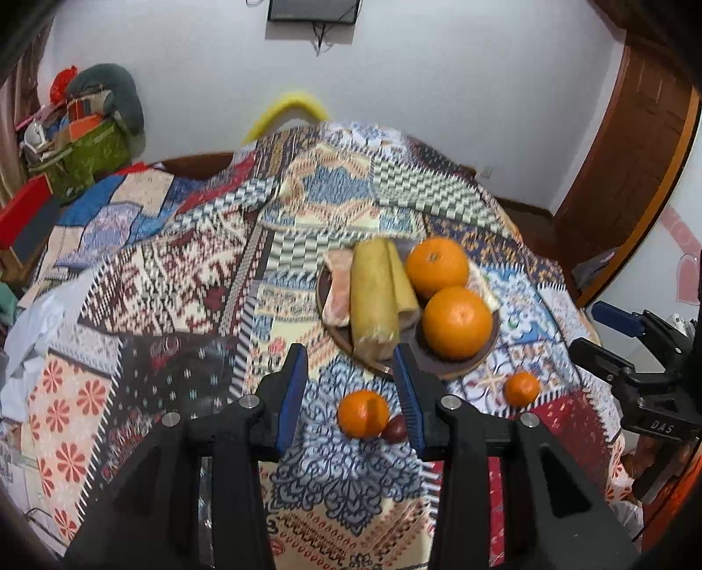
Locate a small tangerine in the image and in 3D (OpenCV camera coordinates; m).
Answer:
[363, 413], at (0.008, 0.088, 0.166)

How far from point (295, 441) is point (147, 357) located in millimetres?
151

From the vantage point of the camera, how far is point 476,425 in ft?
0.21

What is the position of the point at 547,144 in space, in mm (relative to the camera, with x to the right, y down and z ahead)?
(1402, -988, 1363)

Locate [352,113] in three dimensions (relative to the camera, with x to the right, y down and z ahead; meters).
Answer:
(0.001, -0.877, 1.202)

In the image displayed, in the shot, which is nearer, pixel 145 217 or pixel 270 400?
pixel 270 400

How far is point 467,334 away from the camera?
203mm

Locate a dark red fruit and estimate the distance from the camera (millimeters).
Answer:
[395, 428], 173 millimeters

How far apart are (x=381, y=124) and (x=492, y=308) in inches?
52.79

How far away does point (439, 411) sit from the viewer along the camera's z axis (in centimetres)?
7.1

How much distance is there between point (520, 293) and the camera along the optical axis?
312 mm

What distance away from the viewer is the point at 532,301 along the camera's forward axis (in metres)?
0.30

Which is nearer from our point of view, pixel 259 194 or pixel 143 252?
pixel 143 252

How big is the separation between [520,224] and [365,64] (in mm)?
1513

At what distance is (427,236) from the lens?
1.267ft

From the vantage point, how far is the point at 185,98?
93.7 cm

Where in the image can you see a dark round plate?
[443,368]

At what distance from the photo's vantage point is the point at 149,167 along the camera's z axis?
2.155 ft

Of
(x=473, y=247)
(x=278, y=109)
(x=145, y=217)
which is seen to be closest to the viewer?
(x=473, y=247)

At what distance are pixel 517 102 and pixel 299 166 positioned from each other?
1601mm
